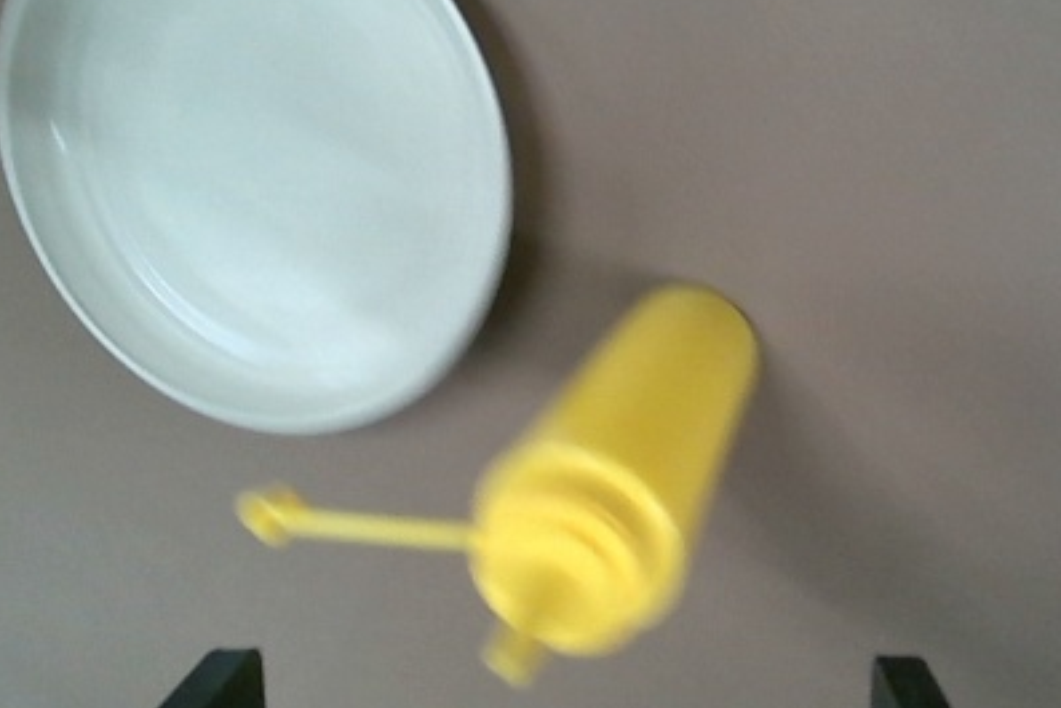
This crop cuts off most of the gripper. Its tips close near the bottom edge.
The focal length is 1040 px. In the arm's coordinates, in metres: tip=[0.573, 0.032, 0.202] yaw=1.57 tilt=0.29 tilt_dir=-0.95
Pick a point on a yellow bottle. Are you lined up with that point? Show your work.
Yellow bottle: pixel (589, 511)
Where the gripper would land: (735, 341)
Error right in the picture ~ -0.015 m
Error up in the picture ~ -0.002 m
Picture right, in the arm's axes = (cos(yaw), sin(yaw)) = (cos(1.57), sin(1.57)) = (0.001, 1.000)
Picture up, in the arm's axes = (-sin(yaw), cos(yaw)) = (-1.000, 0.001)
Move = error right * picture right + error up * picture up = -0.015 * (0.001, 1.000) + (-0.002) * (-1.000, 0.001) = (0.002, -0.015) m
Target = tip + move = (0.573, 0.032) + (0.002, -0.015) = (0.575, 0.017) m
Distance to move = sqrt(0.002**2 + (-0.015)**2) = 0.015 m
Lined up (within 0.02 m)? 0.015 < 0.02, so yes
